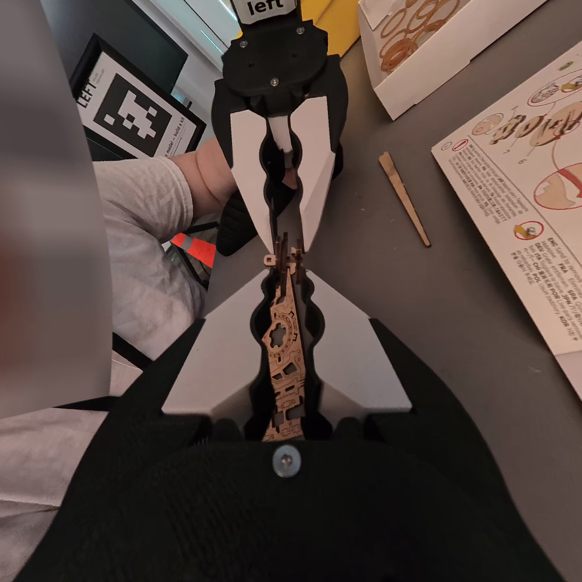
I'd like the distance from the camera to the laser-cut wooden panel at pixel (x=285, y=349). Answer: 21.0 cm.
Need to know if pixel (x=42, y=488) is further from the camera than pixel (x=204, y=267). Yes or no? Answer: No.
Report the depth value at pixel (x=507, y=29). Answer: 16.0 cm.
depth of pixel (x=82, y=417) Answer: 24.7 cm.
Looking at this photo, what's the depth of pixel (x=122, y=133)? Answer: 69.3 cm.
how far away is pixel (x=273, y=226) from the camera in this shot Answer: 15.4 cm.
Can you tell how far pixel (x=547, y=244) is from the camera? Answer: 9.7 cm.
